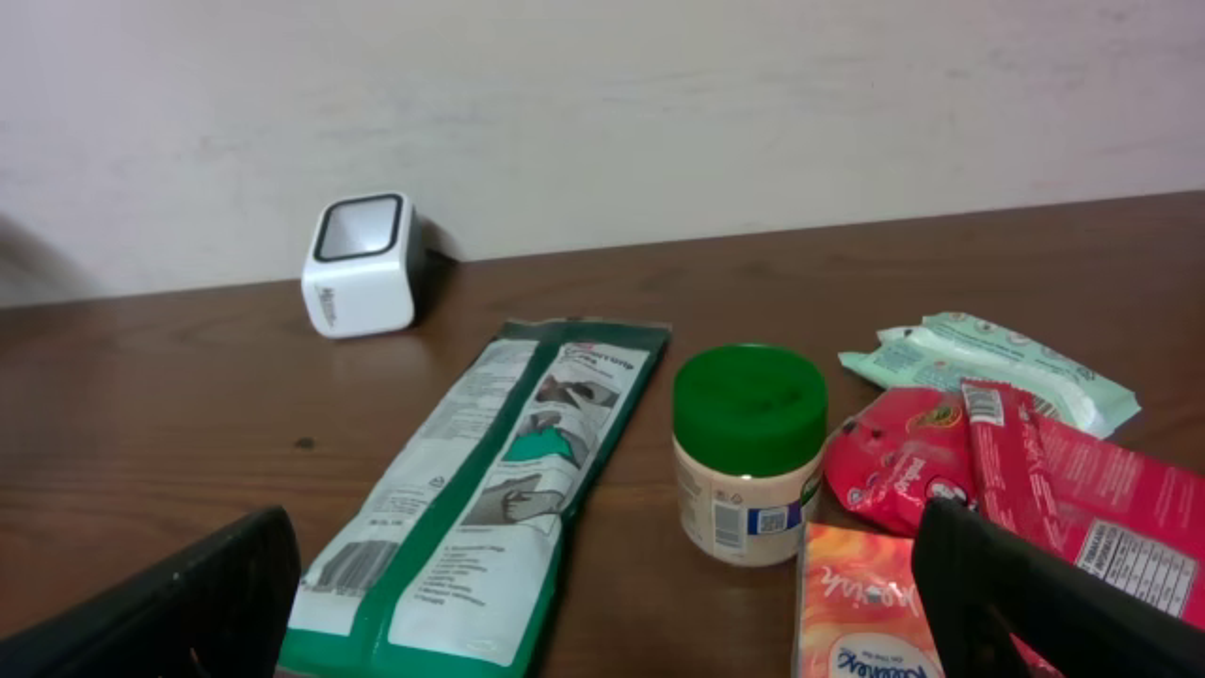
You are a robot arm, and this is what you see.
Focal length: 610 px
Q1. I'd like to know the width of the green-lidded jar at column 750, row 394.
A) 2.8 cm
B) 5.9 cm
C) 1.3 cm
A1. B

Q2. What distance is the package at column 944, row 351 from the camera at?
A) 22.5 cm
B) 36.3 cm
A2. B

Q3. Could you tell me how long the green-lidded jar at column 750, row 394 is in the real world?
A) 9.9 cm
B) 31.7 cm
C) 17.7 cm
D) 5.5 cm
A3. A

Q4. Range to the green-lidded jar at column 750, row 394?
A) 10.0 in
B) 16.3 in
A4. A

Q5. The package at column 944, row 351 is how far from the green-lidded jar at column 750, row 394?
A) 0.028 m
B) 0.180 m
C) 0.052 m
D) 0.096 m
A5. B

